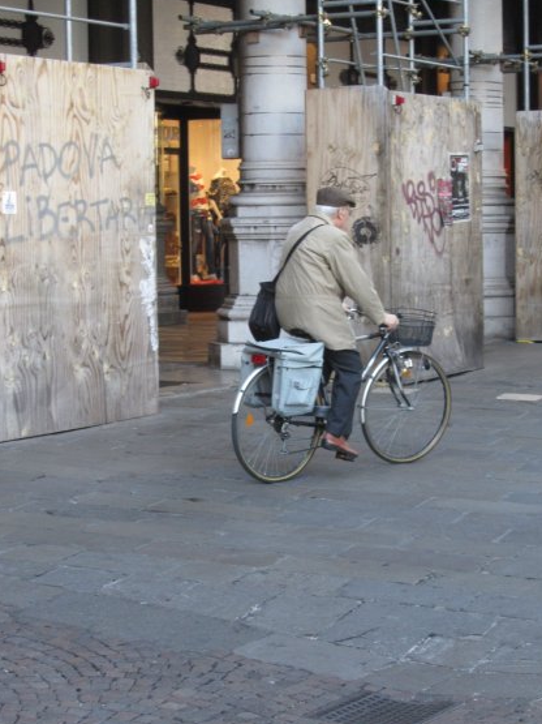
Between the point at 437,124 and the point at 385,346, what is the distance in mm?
4576

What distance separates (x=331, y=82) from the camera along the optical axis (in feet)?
64.1

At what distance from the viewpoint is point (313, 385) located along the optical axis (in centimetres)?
868

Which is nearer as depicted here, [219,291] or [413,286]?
[413,286]

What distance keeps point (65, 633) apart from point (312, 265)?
11.4ft

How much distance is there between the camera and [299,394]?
28.3 feet

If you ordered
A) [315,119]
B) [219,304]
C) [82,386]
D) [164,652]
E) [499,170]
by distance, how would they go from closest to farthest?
1. [164,652]
2. [82,386]
3. [315,119]
4. [499,170]
5. [219,304]

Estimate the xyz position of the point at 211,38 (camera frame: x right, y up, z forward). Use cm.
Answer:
(-72, 390, 1857)

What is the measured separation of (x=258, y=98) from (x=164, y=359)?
108 inches

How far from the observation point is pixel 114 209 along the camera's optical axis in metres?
10.8

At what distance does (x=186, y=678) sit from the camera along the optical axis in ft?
17.3

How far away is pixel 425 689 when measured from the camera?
5209 mm

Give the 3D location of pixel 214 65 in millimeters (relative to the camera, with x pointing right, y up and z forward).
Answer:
(-692, 3611, 18778)

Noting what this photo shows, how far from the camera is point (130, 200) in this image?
10.9 meters

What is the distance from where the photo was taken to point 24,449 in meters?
9.92

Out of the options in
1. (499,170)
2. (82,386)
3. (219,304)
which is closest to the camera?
(82,386)

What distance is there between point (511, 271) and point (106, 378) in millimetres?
7858

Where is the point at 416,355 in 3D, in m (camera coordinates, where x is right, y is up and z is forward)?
(0.88, 0.04, 9.32)

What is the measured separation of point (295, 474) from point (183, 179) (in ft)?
39.3

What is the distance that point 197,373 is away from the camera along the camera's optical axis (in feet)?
45.6

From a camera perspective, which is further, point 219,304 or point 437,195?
point 219,304

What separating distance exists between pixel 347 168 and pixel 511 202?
5371mm

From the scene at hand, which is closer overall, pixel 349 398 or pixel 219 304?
pixel 349 398
